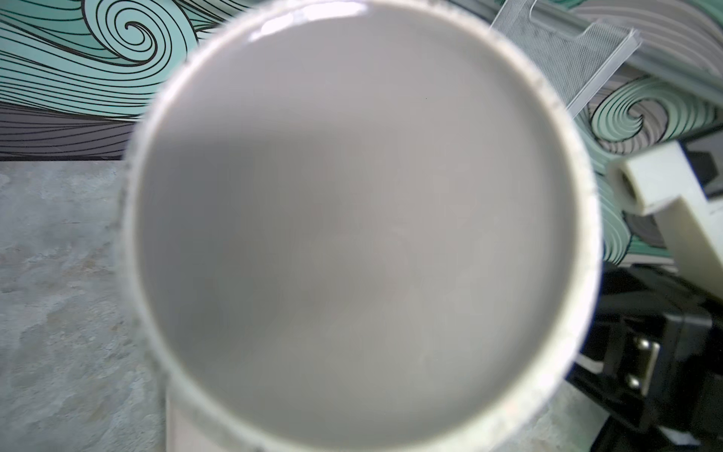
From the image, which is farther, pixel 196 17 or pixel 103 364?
pixel 196 17

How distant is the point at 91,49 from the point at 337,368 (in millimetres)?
585

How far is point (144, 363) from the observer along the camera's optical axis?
28.5cm

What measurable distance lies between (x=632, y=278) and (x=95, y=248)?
0.564 meters

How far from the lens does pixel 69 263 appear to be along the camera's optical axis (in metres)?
0.329

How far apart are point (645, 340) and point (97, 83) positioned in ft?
2.254

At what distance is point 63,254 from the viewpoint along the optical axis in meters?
0.333

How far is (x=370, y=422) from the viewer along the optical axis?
67mm

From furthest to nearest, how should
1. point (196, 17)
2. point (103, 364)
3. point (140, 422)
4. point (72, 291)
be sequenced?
point (196, 17) > point (72, 291) > point (103, 364) > point (140, 422)

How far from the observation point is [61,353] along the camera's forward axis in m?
0.270

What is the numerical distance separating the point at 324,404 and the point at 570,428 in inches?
20.69

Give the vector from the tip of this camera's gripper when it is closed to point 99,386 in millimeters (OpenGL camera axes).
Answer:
(-268, -101, -167)

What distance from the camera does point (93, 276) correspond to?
32.7 cm

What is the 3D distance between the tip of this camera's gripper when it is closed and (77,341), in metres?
0.367

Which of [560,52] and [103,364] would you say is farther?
[560,52]

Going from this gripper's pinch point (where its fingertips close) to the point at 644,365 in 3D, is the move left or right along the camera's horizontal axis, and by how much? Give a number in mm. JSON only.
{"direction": "right", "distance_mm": 144}

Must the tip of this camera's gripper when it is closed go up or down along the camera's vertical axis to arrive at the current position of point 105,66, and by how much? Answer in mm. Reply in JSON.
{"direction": "up", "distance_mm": 295}

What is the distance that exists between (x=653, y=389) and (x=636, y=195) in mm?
90

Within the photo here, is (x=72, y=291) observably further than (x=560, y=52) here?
No

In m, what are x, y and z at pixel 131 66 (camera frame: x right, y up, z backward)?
(-0.371, 0.254, -0.418)

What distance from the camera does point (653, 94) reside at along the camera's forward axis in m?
0.471

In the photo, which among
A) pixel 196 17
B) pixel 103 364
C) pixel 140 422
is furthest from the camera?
pixel 196 17

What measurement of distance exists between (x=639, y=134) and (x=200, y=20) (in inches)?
32.80

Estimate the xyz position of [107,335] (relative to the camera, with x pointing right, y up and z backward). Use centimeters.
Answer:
(-28.9, -11.3, -29.2)

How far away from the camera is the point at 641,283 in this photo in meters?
0.145

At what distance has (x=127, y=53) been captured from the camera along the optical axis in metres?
0.404

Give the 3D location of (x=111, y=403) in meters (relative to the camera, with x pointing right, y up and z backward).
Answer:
(-0.250, -0.165, -0.257)
